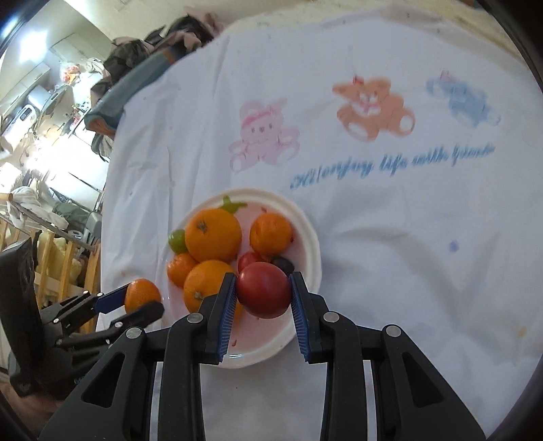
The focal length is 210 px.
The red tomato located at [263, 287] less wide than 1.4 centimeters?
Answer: Nope.
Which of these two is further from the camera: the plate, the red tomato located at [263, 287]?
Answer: The plate.
